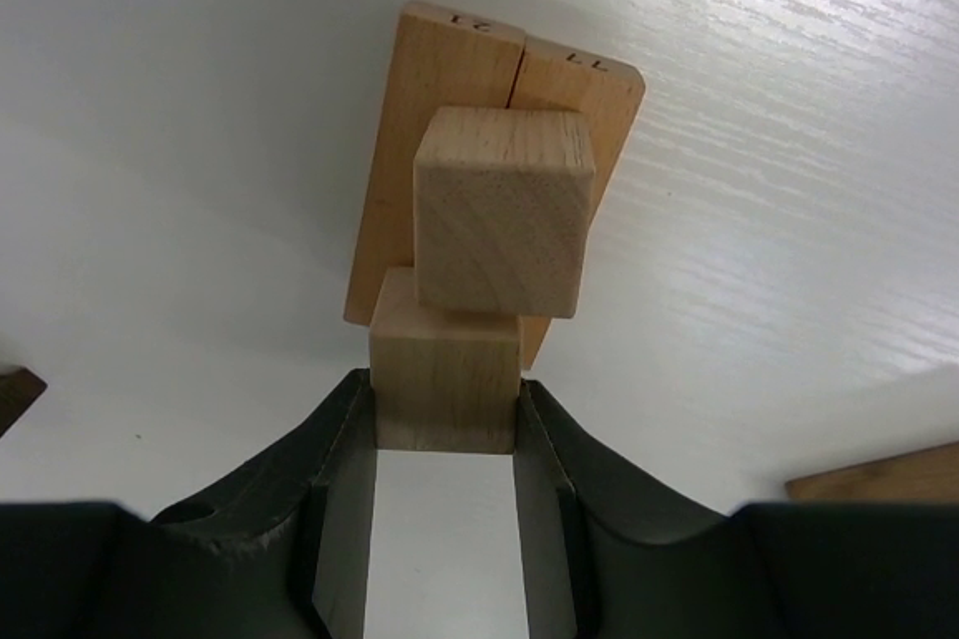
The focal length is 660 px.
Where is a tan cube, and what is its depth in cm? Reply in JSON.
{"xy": [443, 369], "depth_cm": 12.5}
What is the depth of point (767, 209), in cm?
14.9
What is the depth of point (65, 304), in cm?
18.6
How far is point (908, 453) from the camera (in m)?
0.18
